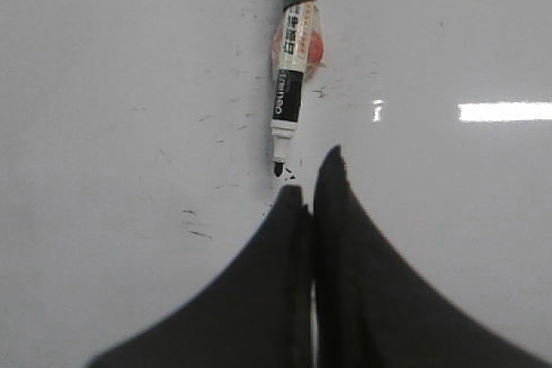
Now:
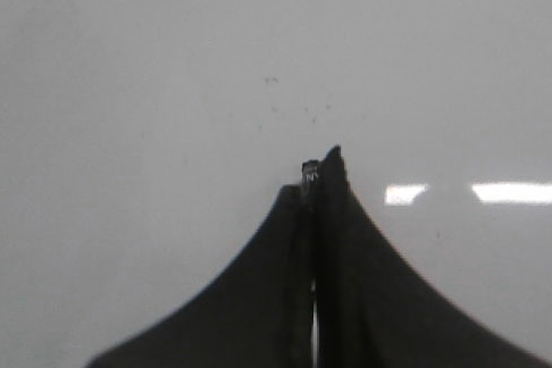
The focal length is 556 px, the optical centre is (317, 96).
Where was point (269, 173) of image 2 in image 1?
out of view
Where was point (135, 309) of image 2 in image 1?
[110, 86]
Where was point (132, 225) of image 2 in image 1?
[105, 0]
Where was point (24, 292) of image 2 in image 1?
out of view
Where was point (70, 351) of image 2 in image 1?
[39, 127]
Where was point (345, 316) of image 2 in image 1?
on the gripper
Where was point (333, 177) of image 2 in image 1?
on the gripper
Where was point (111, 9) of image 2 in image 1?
out of view
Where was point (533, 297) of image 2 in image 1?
[544, 81]
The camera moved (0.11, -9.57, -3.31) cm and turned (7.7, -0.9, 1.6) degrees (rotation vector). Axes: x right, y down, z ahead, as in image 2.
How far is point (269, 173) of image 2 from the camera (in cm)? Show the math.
Match in image 1: out of view, so can't triangulate
Depth by eye ≈ 38.6 cm
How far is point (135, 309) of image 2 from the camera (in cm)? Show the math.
Match in image 1: (110, 86)
Lens distortion: small
With the camera's turn undone = (110, 86) rotated by (-7.7, 0.9, -1.6) degrees = (119, 167)
Disparity in y = 167 - 309 = -142 px
Pixels from centre = 167 - 96 = 71 px
Depth = (focal length · move down - pixels from centre · move ahead) / disparity = (556 · (-9.57) - 71 · (-3.31)) / (-142) = (-5320.92 - (-235.01)) / (-142) = -5085.91 / (-142) = 35.8 cm
